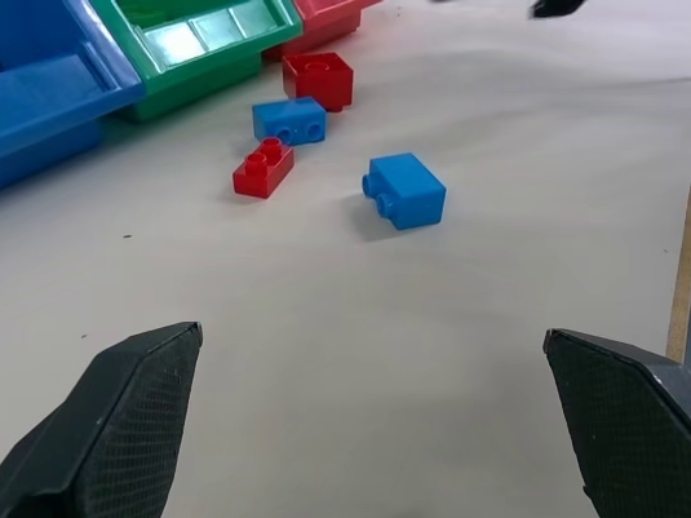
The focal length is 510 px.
If the red block at x=266, y=167 were spun around to face directly away from the blue block at x=410, y=196, which side of the picture would it be facing, right or left?
Left.
Which one, the green toy block at x=191, y=48 or the blue block at x=410, y=196, is not the rightmost of the two?
The green toy block.
If this photo were printed mirror-reversed across a two-page spread, which page would the green toy block at x=191, y=48 be on, right or left?
Right.
Which border of the image, right or left, is farther from the blue bin at x=25, y=74?
Right.
Because of the blue bin at x=25, y=74, which side of the frame is the risky lane, left or right?
Left.
